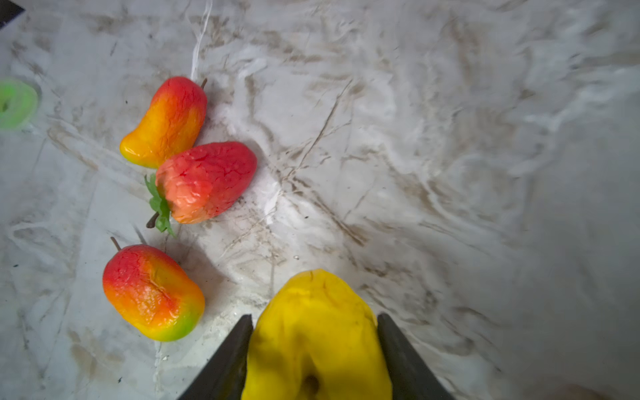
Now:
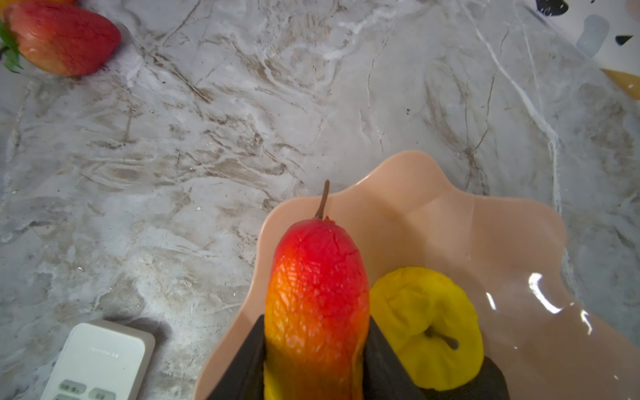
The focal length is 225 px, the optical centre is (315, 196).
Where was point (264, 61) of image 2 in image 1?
[427, 182]
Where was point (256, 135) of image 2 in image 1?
[427, 293]
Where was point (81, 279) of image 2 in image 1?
out of view
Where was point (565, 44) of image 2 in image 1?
out of view
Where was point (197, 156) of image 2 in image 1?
hidden
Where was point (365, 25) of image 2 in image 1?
[567, 117]
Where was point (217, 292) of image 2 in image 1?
out of view
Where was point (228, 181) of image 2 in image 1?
hidden
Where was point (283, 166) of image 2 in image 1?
[469, 342]
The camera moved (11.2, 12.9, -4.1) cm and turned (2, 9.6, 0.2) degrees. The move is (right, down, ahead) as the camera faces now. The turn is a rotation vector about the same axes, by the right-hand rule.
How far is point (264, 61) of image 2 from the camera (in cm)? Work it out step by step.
Same point in image 1: (427, 182)
Lens distortion: small, but non-square pixels can throw off triangulation
Estimated depth ~ 23.6 cm
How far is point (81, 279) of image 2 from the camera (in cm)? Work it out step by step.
Same point in image 1: out of view, so can't triangulate
Estimated depth ~ 18.0 cm
